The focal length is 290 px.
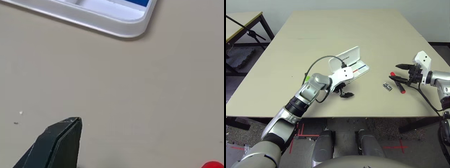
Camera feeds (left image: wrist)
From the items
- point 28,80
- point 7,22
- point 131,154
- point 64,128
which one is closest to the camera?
point 64,128

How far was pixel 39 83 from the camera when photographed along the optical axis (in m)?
0.197

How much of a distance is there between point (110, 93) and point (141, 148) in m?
0.044

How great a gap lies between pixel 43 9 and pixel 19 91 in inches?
2.97

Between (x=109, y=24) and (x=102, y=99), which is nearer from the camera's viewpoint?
(x=102, y=99)

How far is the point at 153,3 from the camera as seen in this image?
237 millimetres

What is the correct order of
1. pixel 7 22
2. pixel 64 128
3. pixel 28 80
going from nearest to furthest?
pixel 64 128
pixel 28 80
pixel 7 22

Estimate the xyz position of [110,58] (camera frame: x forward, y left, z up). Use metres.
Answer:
(0.212, 0.000, 0.018)

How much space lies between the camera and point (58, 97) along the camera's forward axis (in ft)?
0.629

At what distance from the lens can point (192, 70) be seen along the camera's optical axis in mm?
209

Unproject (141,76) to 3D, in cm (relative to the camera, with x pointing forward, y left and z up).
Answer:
(20.4, -2.1, 0.5)

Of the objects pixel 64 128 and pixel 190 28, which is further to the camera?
pixel 190 28

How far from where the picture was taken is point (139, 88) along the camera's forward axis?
0.198 m

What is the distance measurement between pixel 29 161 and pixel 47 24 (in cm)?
15.9

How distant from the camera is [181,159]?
0.170m

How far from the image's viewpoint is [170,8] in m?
0.245

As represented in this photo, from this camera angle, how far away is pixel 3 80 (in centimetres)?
19.6

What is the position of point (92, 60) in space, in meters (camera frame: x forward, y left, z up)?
(0.210, 0.013, 0.017)

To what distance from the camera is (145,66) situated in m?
0.209

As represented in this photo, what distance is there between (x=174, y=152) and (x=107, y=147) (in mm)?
42

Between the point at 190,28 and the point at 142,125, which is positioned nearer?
the point at 142,125

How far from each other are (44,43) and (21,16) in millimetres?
34

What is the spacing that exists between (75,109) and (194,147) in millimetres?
81
